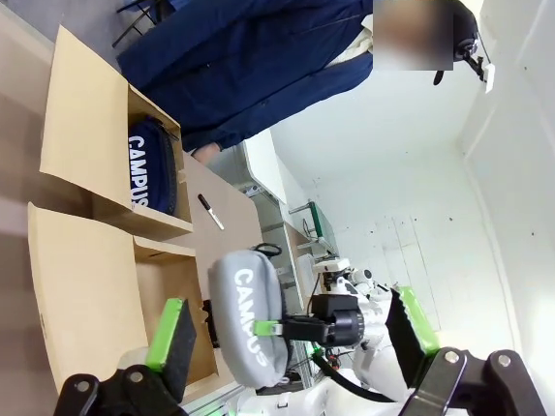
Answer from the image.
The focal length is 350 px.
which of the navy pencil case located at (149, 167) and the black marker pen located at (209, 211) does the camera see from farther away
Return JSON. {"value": "black marker pen"}
